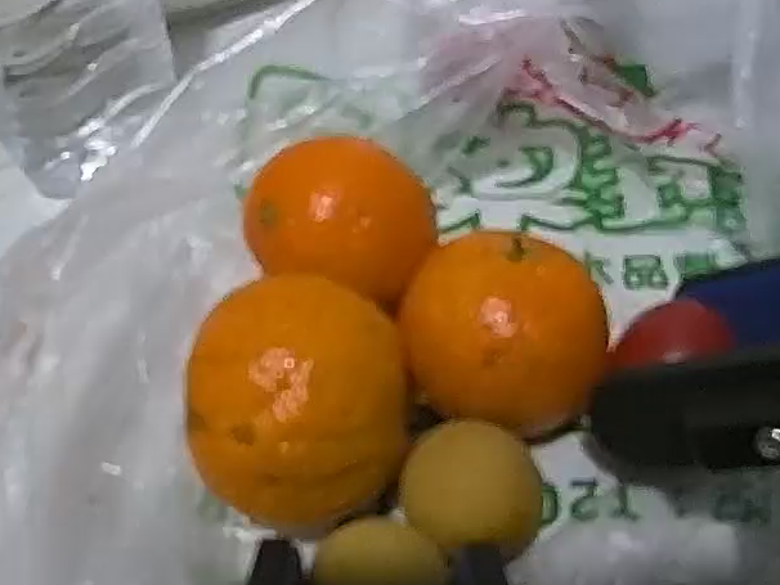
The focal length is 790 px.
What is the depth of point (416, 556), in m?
0.121
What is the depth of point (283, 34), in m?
0.190
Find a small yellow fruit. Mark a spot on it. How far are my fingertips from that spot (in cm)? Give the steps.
Where the fingertips would meet: pixel (370, 576), depth ≈ 13.1 cm
Small yellow fruit: pixel (466, 482), depth ≈ 12.8 cm
Forward = object depth - fingertip depth = 12.8 - 13.1 = -0.3 cm
Right of the fingertips ≈ 1.6 cm
Down from the fingertips ≈ -1.6 cm
Straight-line distance = √(forward² + right² + down²) = √((-0.3)² + 1.6² + (-1.6)²) = 2.3 cm
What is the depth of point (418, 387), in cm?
14.6
